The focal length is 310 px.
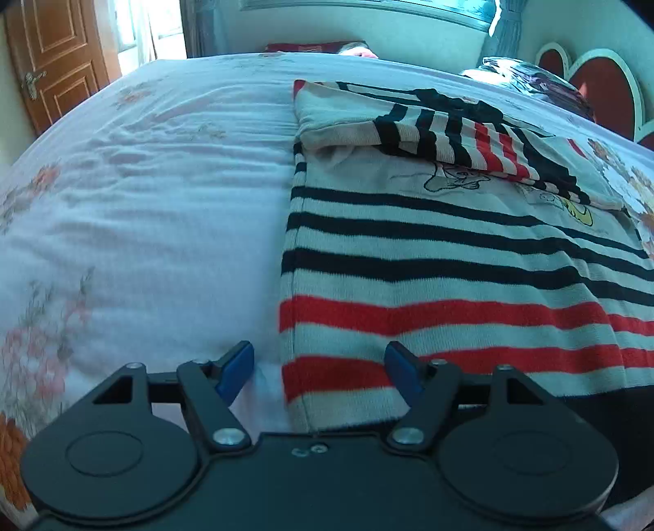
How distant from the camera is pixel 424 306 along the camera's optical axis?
166 mm

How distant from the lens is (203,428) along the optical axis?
0.06 meters

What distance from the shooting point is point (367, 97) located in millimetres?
342

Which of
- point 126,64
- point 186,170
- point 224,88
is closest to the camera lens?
point 186,170

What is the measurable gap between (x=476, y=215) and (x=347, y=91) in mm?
247

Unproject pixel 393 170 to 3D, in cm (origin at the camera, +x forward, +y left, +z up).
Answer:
(25.2, -6.4, 9.4)

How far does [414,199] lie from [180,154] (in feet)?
0.75

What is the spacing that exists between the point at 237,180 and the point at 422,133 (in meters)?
0.17

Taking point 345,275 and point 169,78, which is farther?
point 169,78

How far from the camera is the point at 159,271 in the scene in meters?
0.18

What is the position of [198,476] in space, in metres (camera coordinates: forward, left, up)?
(0.046, 0.024, -0.039)

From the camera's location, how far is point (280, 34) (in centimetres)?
141.4

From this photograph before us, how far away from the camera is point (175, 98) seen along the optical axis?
1.189 feet

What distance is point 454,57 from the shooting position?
1454 millimetres

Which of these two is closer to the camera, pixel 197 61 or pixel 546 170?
pixel 546 170

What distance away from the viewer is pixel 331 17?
1.34 meters

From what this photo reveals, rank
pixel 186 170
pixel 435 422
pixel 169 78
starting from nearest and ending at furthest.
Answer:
pixel 435 422, pixel 186 170, pixel 169 78

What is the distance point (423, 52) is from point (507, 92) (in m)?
1.42

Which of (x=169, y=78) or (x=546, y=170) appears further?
(x=169, y=78)

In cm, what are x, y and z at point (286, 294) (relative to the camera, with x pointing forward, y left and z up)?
(16.5, 1.8, -1.0)

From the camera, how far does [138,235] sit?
0.20m

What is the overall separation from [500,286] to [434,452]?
16.0 centimetres

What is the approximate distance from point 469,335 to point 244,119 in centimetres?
32.3
